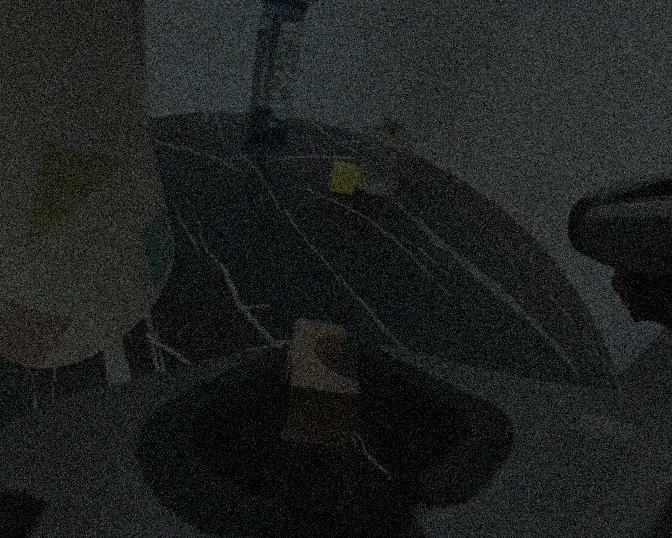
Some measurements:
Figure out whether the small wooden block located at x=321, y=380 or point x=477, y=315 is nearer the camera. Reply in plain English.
It looks like the small wooden block located at x=321, y=380 is nearer.
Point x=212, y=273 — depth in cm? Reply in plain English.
I'd estimate 19 cm.
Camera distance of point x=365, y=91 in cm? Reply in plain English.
It's about 52 cm away.
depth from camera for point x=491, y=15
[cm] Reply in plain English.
31 cm or so.
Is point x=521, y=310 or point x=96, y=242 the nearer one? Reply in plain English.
That would be point x=96, y=242.
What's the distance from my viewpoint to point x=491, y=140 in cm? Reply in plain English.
Around 48 cm.
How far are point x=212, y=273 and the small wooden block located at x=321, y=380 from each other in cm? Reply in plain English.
They're about 12 cm apart.
